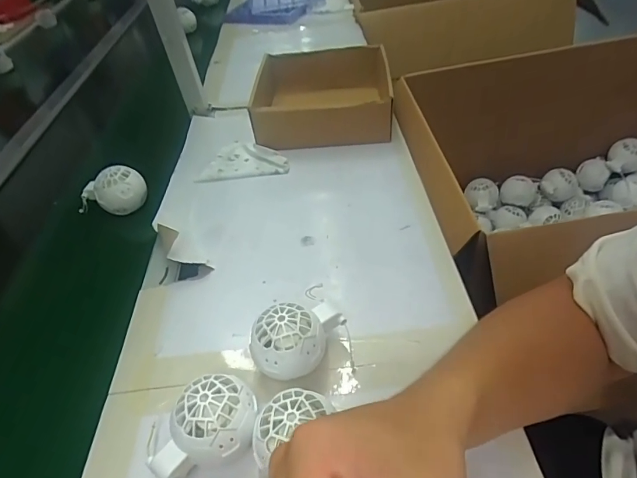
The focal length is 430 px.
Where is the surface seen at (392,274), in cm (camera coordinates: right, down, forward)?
(7.7, 3.7, 44.8)

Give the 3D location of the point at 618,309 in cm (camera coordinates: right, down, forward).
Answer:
(21.6, 5.1, 30.8)

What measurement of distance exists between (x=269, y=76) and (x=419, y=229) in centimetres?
41.0

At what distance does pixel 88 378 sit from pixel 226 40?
2.664ft

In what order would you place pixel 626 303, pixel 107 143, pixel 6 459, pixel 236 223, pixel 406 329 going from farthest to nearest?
pixel 107 143
pixel 6 459
pixel 236 223
pixel 406 329
pixel 626 303

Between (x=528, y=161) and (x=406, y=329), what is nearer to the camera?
(x=406, y=329)

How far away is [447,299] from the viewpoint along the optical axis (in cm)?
41.4

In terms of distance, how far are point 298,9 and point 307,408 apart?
105.0 cm

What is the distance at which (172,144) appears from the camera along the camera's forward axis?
29.86 inches

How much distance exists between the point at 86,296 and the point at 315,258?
0.48 meters

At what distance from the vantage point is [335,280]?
44.5 centimetres

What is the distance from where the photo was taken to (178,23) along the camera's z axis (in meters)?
0.63

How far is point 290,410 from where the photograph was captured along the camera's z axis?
0.951ft

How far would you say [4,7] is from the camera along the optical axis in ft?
4.74

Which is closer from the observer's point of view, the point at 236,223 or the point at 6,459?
the point at 236,223

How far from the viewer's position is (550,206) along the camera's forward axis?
819 millimetres

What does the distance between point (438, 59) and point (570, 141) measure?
38.1 centimetres

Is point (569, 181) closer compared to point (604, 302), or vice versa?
point (604, 302)

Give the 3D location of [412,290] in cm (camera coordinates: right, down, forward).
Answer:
(9.5, 5.2, 42.9)

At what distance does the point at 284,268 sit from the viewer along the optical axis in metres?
0.47

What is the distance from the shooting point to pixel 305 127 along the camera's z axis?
610 millimetres

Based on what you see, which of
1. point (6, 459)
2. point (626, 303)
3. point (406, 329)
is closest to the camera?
point (626, 303)

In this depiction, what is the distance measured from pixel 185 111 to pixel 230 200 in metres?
0.26
